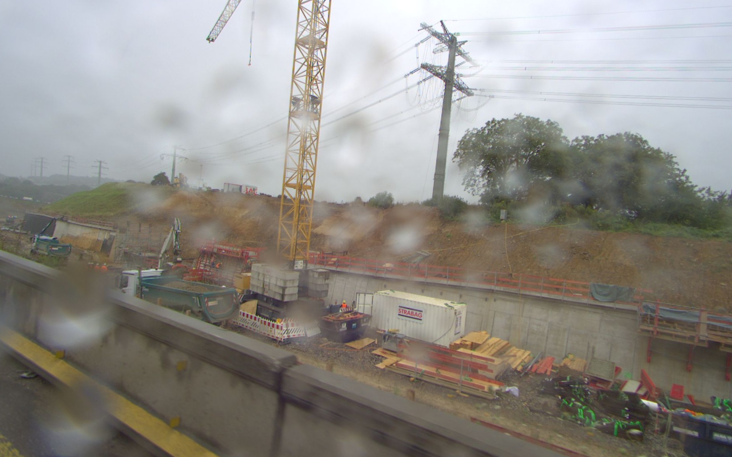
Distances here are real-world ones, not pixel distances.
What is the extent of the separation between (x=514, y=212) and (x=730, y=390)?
2428 centimetres

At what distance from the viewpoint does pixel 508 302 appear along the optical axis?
30.9 meters

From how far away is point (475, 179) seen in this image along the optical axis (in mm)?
55466

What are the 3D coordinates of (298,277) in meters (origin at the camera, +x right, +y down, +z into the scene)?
(-4.63, 3.24, 27.38)

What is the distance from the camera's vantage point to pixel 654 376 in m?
25.2

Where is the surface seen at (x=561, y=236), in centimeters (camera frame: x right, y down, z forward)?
(1860, 71, 3825)

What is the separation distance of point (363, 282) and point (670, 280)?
962 inches

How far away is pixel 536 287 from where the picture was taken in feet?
105

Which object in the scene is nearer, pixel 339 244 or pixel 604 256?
pixel 604 256

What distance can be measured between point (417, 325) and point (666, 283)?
62.7 ft

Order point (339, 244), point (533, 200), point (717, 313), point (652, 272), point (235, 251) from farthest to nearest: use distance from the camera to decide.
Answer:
point (339, 244) → point (533, 200) → point (235, 251) → point (652, 272) → point (717, 313)

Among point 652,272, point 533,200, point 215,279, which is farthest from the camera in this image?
point 533,200

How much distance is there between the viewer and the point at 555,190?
5465 centimetres

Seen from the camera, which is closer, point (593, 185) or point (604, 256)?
point (604, 256)

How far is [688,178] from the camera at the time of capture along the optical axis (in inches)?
1823

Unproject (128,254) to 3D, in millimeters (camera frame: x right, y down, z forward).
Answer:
(-39477, 4209, 65882)

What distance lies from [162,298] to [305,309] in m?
8.57

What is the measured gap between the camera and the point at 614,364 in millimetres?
22179

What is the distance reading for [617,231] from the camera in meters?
38.1

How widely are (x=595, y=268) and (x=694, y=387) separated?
10.6m

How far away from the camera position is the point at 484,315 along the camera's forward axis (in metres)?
31.6

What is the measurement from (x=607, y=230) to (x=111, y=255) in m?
78.1

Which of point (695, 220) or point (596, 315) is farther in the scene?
point (695, 220)
